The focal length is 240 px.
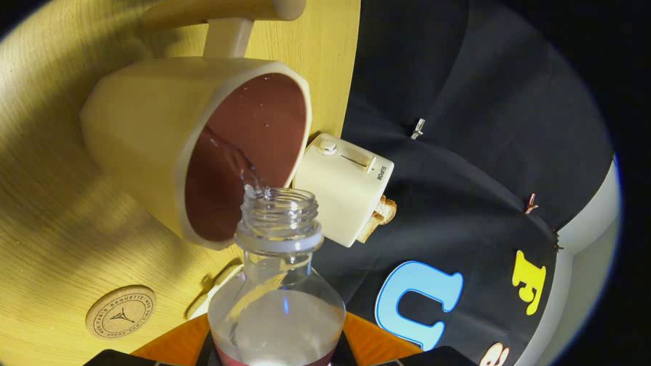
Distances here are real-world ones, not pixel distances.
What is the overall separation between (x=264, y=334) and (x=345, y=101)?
55.4cm

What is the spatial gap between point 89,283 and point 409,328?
76.0 centimetres

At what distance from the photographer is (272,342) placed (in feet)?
0.232

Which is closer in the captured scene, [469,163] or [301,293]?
[301,293]

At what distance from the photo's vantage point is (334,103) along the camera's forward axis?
469 mm

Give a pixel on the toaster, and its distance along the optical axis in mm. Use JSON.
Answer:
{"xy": [345, 187], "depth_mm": 387}

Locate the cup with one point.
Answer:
(194, 144)

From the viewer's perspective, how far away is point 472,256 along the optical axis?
2.419ft

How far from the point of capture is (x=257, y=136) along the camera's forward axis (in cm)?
11.7

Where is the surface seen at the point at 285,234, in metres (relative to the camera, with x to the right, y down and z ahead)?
(-0.014, 0.021, 0.080)

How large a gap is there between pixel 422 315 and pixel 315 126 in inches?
26.70

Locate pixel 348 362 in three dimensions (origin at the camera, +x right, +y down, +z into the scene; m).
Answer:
(0.015, 0.084, 0.072)

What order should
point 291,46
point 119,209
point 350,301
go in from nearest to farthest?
1. point 119,209
2. point 291,46
3. point 350,301

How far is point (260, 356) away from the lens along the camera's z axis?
0.223 feet

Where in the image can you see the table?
(28, 230)

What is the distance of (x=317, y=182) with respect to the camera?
400 mm

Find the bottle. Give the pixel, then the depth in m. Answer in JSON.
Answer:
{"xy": [277, 317], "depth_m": 0.075}

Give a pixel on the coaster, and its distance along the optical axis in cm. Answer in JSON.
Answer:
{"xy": [121, 312], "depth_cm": 13.1}

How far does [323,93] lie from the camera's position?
1.301ft

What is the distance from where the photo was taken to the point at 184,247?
216 mm

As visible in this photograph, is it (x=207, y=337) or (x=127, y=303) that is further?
(x=127, y=303)

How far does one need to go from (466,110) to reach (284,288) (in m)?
1.102
